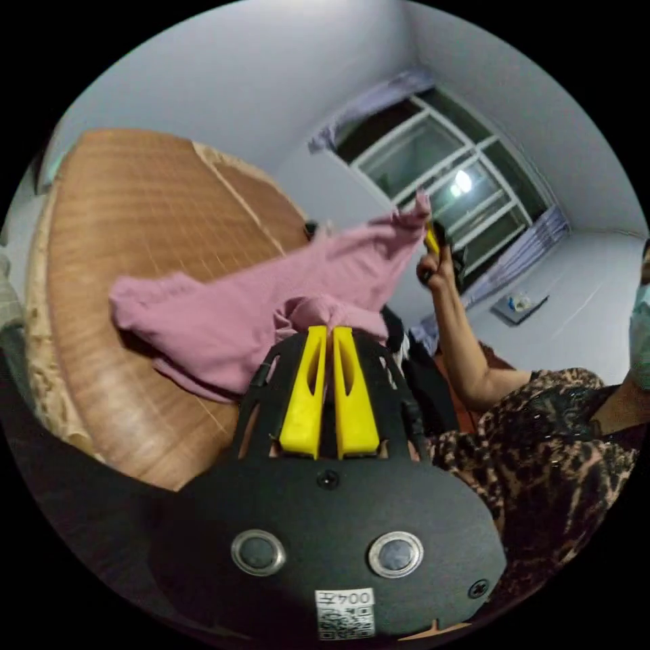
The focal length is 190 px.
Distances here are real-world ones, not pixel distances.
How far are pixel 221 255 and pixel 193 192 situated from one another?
0.363 metres

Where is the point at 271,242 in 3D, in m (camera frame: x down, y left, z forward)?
(-0.389, 0.255, 0.771)

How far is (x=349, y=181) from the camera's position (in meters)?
1.928

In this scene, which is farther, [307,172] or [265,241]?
[307,172]

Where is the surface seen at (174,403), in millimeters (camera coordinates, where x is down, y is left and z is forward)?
(120, 255, 238)

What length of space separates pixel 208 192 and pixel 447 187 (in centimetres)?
252.6

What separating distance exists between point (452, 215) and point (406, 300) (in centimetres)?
126.2

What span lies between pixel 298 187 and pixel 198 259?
92.33 inches

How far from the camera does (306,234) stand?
3.892ft

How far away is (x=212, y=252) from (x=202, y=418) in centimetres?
45.1

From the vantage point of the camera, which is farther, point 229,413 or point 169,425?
point 229,413

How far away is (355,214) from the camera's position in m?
2.079

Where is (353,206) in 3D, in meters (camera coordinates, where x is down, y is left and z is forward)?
(-1.527, -0.298, 2.042)

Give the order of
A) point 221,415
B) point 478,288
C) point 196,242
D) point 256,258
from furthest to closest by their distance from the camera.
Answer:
point 478,288
point 256,258
point 196,242
point 221,415

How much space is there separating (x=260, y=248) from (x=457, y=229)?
237.1cm

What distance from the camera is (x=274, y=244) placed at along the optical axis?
2.574 ft

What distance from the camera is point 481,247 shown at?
1809 mm

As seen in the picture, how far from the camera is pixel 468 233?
5.926 feet

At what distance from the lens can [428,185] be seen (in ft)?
5.694

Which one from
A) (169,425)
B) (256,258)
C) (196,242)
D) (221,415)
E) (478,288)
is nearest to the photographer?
(169,425)

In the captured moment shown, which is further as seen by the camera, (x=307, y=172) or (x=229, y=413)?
(x=307, y=172)

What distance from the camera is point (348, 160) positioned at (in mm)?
1857

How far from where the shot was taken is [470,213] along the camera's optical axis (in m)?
1.701
